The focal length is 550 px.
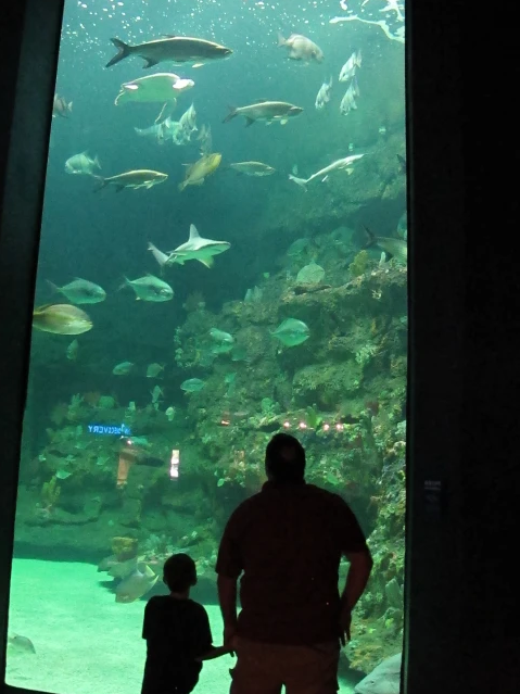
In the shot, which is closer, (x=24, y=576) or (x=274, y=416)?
(x=274, y=416)

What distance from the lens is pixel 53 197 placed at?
98.1ft

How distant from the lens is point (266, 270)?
63.9 ft

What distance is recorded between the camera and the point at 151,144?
2843cm

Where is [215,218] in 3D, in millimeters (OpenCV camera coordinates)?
(-1979, -5696, 24770)

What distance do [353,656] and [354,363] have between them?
17.5 ft

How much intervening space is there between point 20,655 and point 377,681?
535 centimetres

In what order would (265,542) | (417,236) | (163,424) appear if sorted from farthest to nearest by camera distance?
(163,424) → (417,236) → (265,542)

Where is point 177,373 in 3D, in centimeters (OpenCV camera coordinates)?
(-251, 80, 1685)

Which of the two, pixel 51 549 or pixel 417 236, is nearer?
pixel 417 236

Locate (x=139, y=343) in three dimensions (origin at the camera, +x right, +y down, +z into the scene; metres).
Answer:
(-4.00, -0.10, 18.42)

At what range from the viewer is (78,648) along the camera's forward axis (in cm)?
760

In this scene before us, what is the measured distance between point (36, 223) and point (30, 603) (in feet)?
29.9

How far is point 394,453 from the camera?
6974mm

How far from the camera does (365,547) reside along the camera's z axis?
1899 millimetres

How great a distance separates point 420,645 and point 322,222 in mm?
16544

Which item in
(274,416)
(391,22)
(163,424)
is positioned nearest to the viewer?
(274,416)

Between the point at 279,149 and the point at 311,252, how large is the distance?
1310 cm

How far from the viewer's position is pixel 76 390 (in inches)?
658

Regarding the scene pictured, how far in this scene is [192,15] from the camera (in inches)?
1168

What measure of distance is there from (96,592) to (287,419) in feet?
16.4

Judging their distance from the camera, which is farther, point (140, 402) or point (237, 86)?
point (237, 86)

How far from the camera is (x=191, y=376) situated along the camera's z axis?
15823 millimetres
